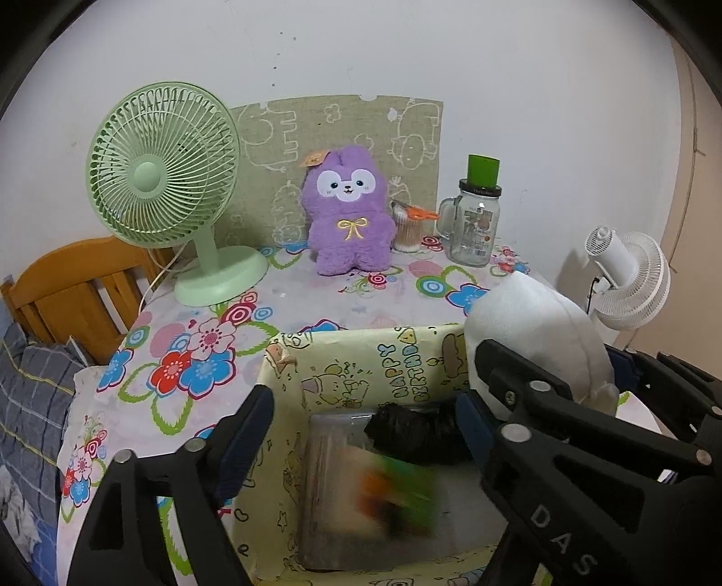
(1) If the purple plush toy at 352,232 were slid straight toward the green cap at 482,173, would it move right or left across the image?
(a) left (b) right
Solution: b
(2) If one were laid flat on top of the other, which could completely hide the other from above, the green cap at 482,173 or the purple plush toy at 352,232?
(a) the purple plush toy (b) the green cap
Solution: a
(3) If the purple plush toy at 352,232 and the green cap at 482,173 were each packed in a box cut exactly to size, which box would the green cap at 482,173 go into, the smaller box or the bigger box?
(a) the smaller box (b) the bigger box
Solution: a
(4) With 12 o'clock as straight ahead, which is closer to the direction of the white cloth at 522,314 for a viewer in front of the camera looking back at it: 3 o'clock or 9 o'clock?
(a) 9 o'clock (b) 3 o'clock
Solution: a
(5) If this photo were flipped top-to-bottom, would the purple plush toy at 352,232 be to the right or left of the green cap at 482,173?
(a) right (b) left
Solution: b
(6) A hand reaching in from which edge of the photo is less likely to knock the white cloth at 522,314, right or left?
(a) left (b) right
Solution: a
